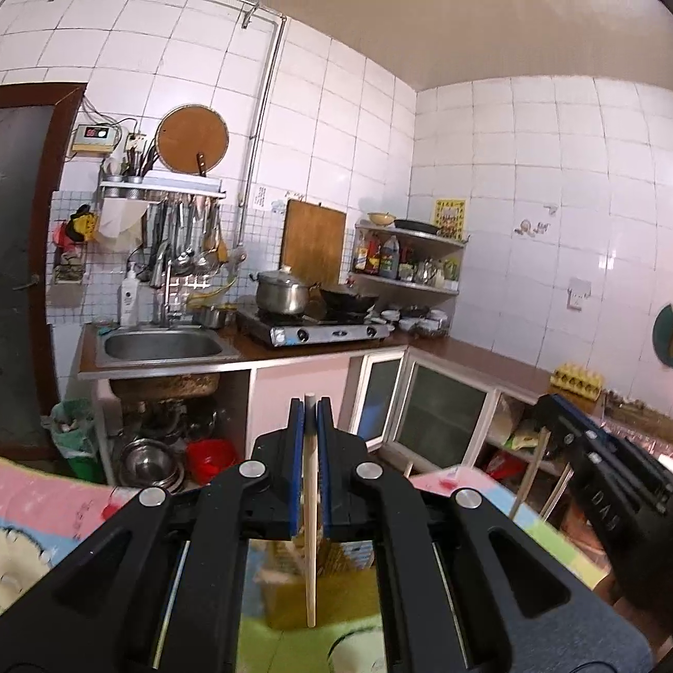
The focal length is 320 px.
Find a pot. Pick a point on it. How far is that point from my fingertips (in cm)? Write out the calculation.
Where the fingertips would meet: pixel (308, 413), depth ≈ 13.1 cm
Pot: pixel (282, 293), depth ≈ 135.7 cm
Forward = object depth − fingertip depth = 135.7 − 13.1 = 122.6 cm
Right of the fingertips ≈ -11.4 cm
Down from the fingertips ≈ -19.0 cm
Total distance = √(forward² + right² + down²) = √(122.6² + (-11.4)² + (-19.0)²) = 124.6 cm
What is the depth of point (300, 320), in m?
1.43
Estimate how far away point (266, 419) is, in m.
1.28
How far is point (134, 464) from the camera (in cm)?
106.8
